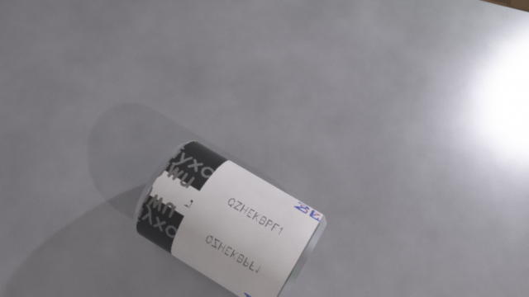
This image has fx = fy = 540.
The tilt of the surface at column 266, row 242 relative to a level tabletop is 5°.
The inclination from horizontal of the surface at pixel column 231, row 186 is 27°.
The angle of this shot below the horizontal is 72°.
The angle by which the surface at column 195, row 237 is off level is 36°.
